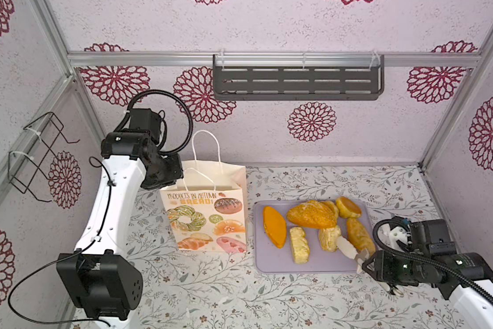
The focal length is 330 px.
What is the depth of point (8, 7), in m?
0.744
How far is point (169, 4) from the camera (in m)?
0.847
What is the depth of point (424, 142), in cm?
120.8
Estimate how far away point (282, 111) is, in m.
1.115
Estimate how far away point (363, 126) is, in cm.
116.6
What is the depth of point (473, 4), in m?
0.855
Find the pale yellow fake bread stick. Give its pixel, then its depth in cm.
(301, 244), 95.8 cm
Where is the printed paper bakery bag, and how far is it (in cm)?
(207, 212), 87.2 cm
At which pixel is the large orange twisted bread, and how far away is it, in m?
(314, 213), 0.975 m
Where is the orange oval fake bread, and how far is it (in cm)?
(275, 226), 101.8 cm
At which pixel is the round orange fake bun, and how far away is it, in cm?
(347, 209), 103.9 cm
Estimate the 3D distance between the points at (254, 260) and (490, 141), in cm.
76.9
